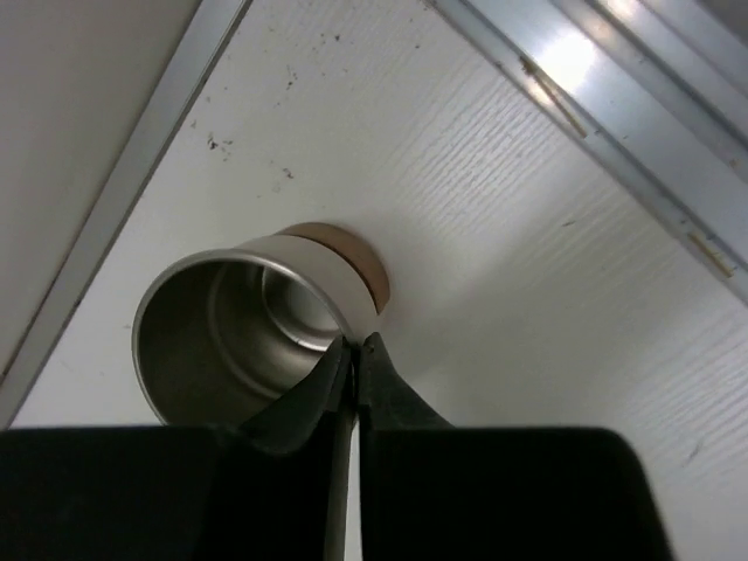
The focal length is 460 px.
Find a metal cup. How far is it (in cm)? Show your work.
Position in the image: (237, 321)
Opposite edges: (143, 387), (362, 240)
Span in the image = sqrt((362 - 143)^2 + (387 - 240)^2) = 264 px
True span ≈ 10.7 cm
Distance from the camera = focal length * true span / span in the image = 460 * 10.7 / 264 = 18.6 cm
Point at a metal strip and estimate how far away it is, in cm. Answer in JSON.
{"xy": [216, 18], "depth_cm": 22.0}
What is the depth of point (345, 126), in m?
0.206
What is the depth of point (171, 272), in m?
0.148
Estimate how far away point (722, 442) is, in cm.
18.1
